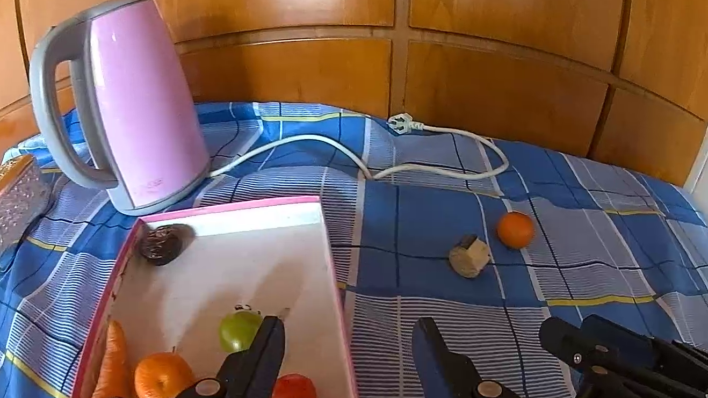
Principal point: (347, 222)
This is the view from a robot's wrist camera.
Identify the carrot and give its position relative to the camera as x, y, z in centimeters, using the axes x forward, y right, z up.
(17.5, -16.4, -8.8)

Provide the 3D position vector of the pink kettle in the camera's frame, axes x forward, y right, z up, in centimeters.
(25.4, -21.8, 13.6)

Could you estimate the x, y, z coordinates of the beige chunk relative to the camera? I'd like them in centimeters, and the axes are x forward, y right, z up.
(26.8, 10.4, -1.7)

